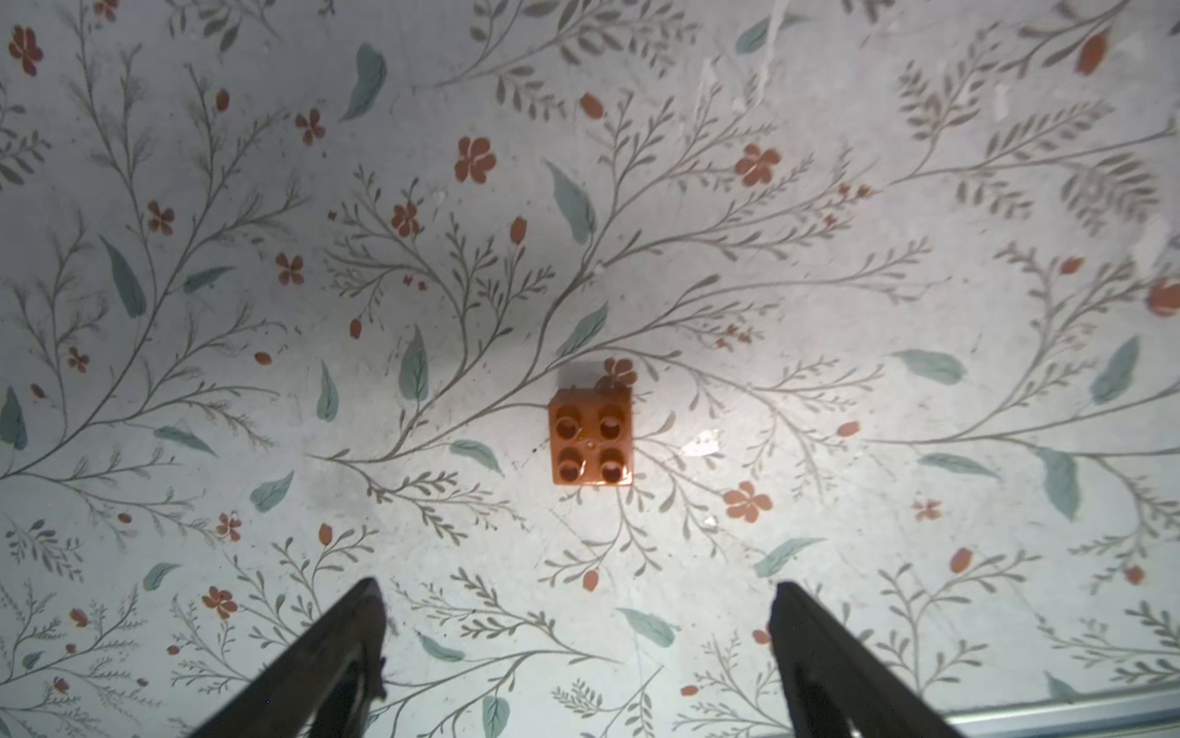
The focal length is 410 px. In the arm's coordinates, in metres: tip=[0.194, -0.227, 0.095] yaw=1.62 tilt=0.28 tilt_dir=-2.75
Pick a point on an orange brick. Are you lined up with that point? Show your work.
Orange brick: at (592, 438)
Spot straight below the gripper: (606, 479)
Gap right in the picture ~ -0.005 m
Gap up in the picture ~ 0.014 m
Picture right, in the arm's axes = (cos(yaw), sin(yaw)) = (cos(1.62), sin(1.62)) = (-0.049, 0.999)
Picture up, in the arm's axes = (-sin(yaw), cos(yaw)) = (-0.999, -0.049)
Move = gap right * picture right + gap up * picture up = -0.005 * (-0.049, 0.999) + 0.014 * (-0.999, -0.049) = (-0.014, -0.006) m
New position = tip + move = (0.194, -0.227) + (-0.014, -0.006) = (0.180, -0.233) m
Length of the move = sqrt((-0.014)**2 + (-0.006)**2) = 0.015 m
Lined up (within 0.02 m)? 0.015 < 0.02, so yes
